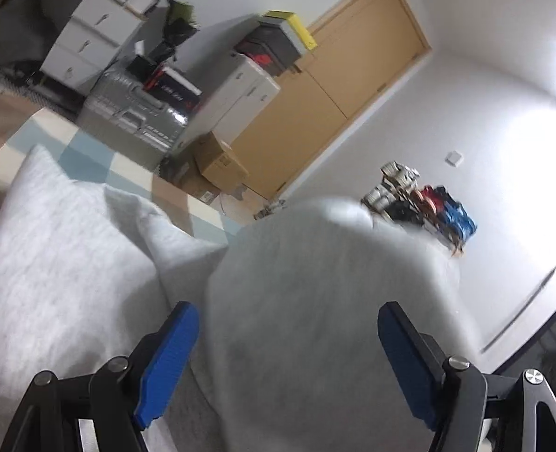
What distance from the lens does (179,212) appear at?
0.339 metres

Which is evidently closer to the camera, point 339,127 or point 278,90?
point 278,90

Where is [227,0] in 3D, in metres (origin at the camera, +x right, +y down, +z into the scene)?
(-0.308, -1.334, 1.301)

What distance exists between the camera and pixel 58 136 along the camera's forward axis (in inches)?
10.69

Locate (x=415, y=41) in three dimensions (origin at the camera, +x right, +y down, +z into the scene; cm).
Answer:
(115.9, -159.5, 188.5)

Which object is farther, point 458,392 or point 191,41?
point 191,41

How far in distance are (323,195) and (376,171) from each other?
0.473 meters

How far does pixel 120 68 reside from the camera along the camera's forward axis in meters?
0.975

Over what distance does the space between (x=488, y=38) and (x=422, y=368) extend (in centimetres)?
248.8

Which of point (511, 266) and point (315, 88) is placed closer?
point (511, 266)

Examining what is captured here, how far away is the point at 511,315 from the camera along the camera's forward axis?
109.2cm

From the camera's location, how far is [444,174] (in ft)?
5.423

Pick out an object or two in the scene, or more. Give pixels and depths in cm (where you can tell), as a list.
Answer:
- shoe rack [423, 203]: 140.0 cm
- large light grey knitted sweater [68, 259]
- wooden door [353, 68]: 193.9 cm
- rounded hump [311, 287]
- silver suitcase [134, 119]: 103.3 cm

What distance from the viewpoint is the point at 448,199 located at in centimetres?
140.4

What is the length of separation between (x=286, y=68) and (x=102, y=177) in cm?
142.1

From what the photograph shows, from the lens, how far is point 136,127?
1.045 m

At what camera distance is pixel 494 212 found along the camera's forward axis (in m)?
1.347

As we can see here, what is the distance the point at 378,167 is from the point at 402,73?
3.159ft
